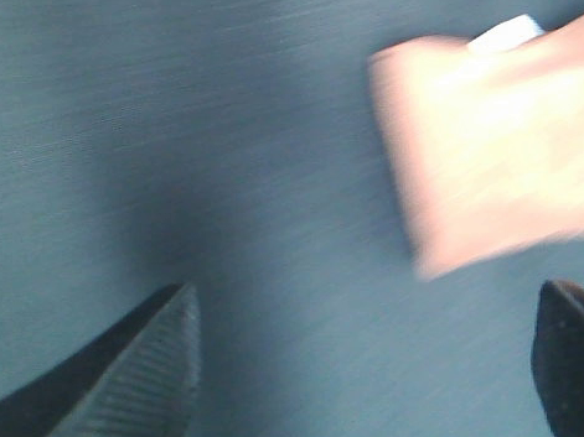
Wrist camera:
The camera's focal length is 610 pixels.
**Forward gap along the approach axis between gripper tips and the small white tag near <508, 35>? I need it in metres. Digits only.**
0.262

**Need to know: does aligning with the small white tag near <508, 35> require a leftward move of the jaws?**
No

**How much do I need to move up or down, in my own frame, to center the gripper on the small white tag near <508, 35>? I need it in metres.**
0.016 up

